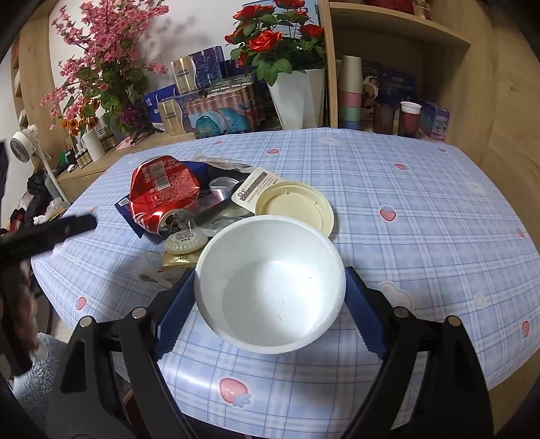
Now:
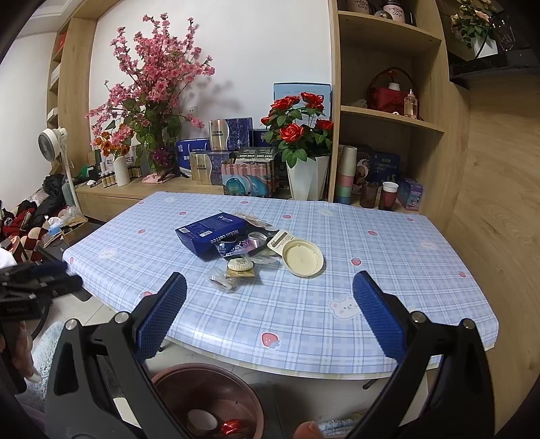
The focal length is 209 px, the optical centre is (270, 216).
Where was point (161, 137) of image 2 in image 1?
[127, 96]
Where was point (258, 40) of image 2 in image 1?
out of view
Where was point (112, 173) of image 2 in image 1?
[86, 150]
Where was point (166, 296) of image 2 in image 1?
on the gripper
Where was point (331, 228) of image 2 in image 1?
[341, 161]
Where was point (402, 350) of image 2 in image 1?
on the gripper
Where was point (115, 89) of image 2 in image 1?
[67, 65]
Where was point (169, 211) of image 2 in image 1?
[127, 174]
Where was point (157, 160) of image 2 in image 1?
[126, 122]
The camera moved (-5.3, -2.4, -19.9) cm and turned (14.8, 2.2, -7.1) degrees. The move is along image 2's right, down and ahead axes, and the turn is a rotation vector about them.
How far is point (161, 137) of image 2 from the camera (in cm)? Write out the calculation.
Match in image 1: (127, 96)
Lens distortion: too large to triangulate
Depth by eye: about 108.8 cm
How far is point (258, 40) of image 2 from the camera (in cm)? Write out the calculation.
Match in image 1: out of view, so can't triangulate
Depth by eye: about 81.3 cm
